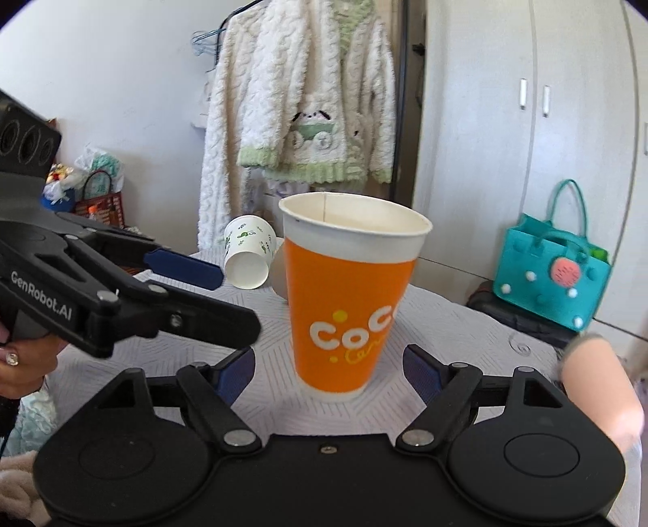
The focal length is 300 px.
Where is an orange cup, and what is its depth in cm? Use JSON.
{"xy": [352, 249], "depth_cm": 14.5}
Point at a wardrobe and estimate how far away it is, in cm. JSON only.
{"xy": [536, 90], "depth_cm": 56.9}
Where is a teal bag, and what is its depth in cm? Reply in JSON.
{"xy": [552, 273], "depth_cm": 56.2}
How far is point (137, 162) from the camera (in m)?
1.076
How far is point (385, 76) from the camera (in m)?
0.758
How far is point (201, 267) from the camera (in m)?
0.194
